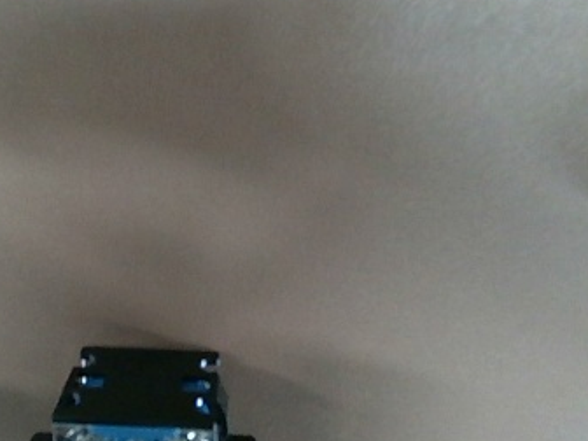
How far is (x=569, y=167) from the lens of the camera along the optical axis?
147mm

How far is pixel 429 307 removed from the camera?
156 mm

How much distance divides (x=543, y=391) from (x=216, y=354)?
7.6cm

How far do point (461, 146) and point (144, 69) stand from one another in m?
0.066

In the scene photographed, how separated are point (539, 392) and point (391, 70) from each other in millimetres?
84

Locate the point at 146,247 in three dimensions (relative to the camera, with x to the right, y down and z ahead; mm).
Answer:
(-33, 6, 147)

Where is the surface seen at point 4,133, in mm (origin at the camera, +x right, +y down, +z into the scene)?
(-61, -18, 135)

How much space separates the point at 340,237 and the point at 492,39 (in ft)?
0.161

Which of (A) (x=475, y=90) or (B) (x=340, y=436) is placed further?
(B) (x=340, y=436)

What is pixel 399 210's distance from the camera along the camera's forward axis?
0.148 m

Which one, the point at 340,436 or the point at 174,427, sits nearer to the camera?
the point at 174,427

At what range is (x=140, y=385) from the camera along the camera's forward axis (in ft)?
0.458

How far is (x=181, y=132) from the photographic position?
138 mm

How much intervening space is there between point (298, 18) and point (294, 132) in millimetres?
22

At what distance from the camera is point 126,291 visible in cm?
15.0

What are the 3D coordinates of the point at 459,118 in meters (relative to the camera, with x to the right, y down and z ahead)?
(0.032, -0.020, 0.142)

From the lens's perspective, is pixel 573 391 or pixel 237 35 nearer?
pixel 237 35

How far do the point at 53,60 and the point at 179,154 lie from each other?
3.2 centimetres

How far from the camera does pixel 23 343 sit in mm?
152

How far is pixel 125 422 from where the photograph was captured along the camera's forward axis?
12.8 cm

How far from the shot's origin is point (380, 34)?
0.135 metres
